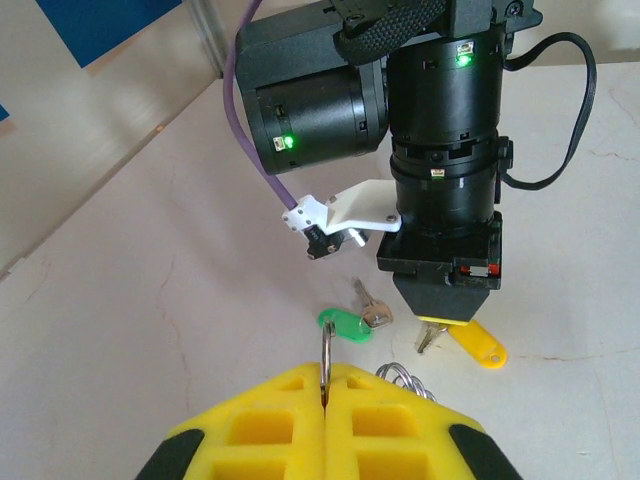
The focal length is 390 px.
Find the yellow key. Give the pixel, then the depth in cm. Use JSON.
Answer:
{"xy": [469, 343], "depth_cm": 28.6}

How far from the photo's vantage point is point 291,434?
0.232ft

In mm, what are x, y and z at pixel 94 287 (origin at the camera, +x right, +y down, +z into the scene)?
(-249, 53, 430)

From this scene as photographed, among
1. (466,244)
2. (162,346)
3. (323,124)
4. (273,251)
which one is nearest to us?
(323,124)

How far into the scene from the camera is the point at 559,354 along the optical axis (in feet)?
0.88

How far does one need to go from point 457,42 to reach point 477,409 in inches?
8.71

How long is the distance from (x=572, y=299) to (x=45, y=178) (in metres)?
0.64

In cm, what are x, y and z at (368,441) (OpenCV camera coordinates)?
(0.8, 3.2, 6.2)

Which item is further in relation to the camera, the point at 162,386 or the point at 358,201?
the point at 162,386

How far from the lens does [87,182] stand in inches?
23.49

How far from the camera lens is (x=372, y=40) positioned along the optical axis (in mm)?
157

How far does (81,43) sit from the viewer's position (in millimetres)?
560

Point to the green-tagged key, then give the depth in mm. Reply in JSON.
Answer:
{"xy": [345, 324], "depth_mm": 321}

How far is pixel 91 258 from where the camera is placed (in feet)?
1.53

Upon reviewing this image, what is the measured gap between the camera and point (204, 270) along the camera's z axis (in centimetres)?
40.7

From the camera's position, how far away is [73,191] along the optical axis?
580 millimetres

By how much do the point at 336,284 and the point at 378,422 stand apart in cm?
28.3

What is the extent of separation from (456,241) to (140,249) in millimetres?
370

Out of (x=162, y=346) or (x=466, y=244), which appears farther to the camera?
(x=162, y=346)
